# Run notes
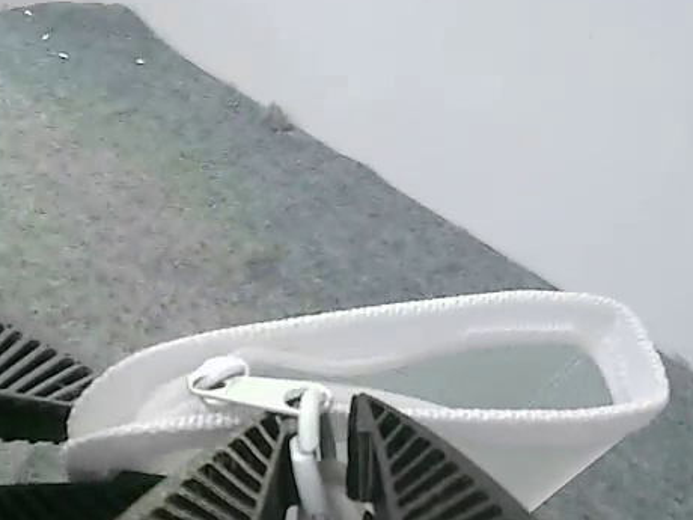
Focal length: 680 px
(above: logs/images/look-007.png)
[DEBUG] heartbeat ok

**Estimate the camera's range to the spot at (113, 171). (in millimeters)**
587 mm

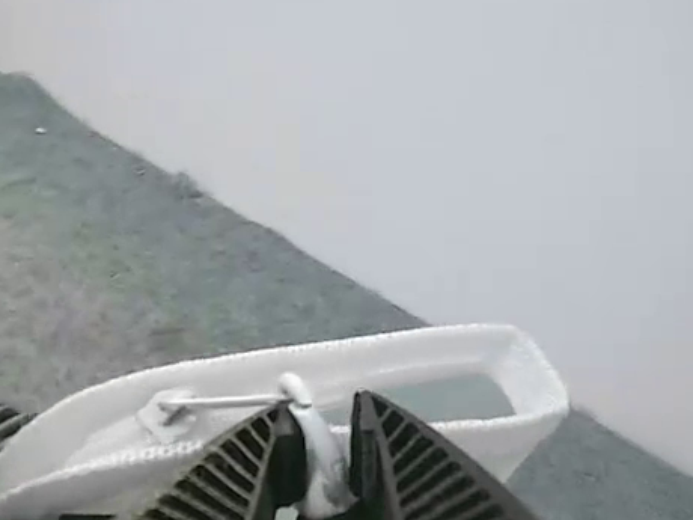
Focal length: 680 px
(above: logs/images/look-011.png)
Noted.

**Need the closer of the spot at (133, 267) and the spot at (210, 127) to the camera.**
the spot at (133, 267)

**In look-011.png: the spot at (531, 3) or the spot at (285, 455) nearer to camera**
the spot at (285, 455)

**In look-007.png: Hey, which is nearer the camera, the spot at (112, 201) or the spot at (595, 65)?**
the spot at (595, 65)

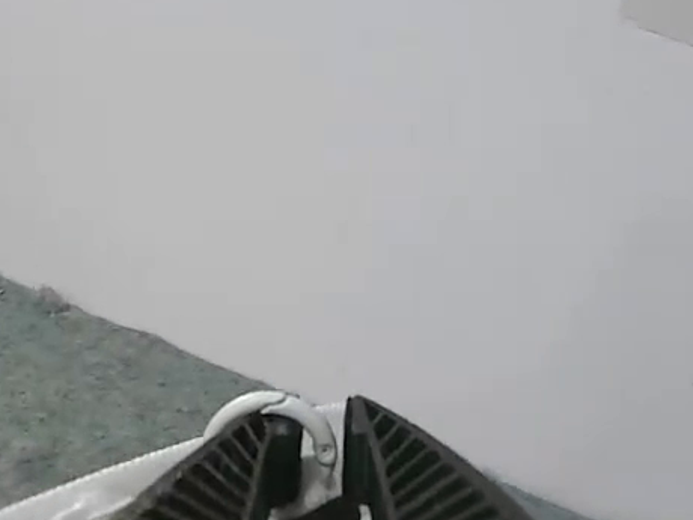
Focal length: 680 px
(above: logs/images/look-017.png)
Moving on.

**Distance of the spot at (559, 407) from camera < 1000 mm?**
yep

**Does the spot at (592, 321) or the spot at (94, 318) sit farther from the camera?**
the spot at (94, 318)

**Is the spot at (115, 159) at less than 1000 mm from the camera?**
yep

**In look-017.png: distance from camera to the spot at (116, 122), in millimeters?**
544 mm

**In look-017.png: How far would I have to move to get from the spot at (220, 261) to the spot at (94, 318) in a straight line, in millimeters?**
142 mm

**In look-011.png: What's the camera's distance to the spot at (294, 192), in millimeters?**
580 mm

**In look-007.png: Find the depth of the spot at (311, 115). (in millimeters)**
634 mm

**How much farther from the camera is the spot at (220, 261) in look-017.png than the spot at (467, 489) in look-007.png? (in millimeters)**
447 mm

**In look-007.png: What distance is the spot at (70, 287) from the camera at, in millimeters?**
457 mm

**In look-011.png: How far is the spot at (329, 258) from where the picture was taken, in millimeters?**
579 mm

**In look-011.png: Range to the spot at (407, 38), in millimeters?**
484 mm

